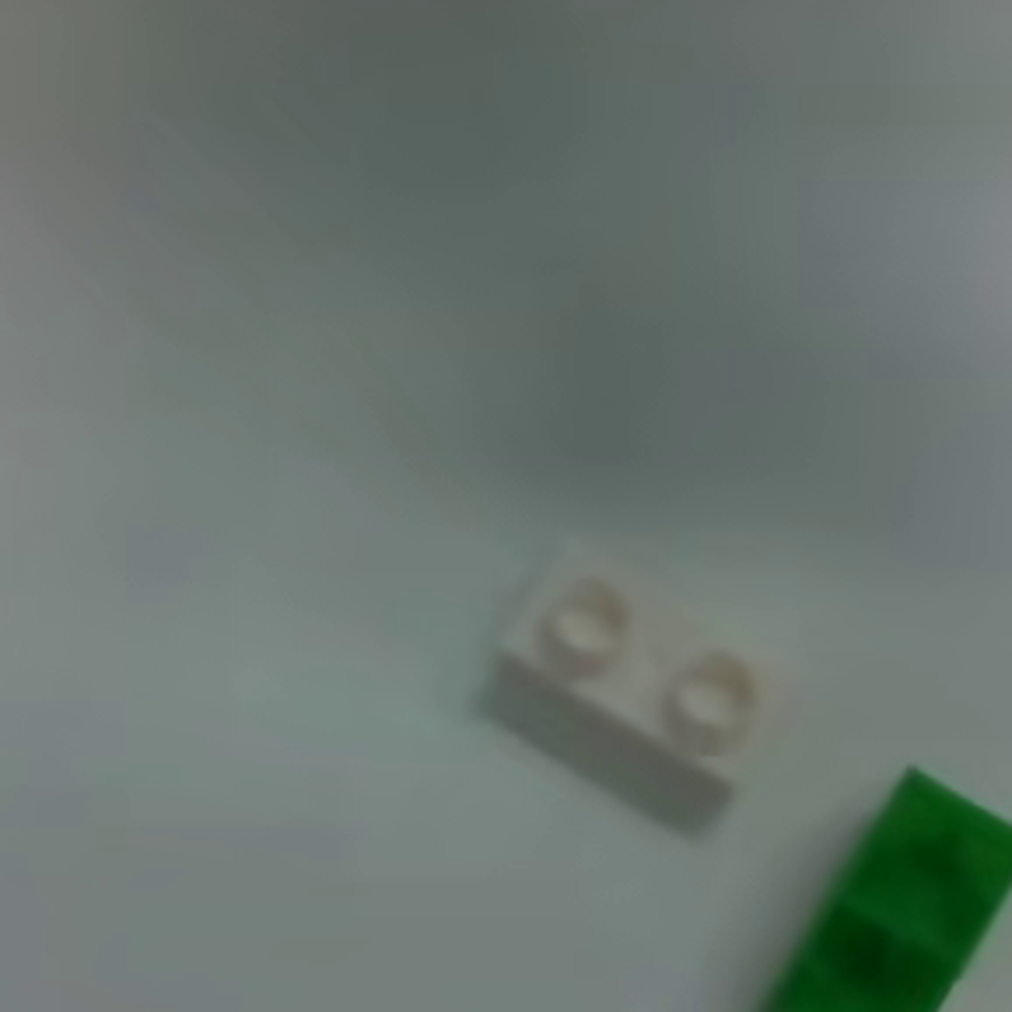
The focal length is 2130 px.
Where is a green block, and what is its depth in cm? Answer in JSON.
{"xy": [922, 891], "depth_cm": 23.4}
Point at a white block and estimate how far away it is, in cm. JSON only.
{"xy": [604, 639], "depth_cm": 24.2}
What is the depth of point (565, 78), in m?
0.27
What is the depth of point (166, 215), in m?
0.27
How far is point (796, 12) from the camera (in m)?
0.26
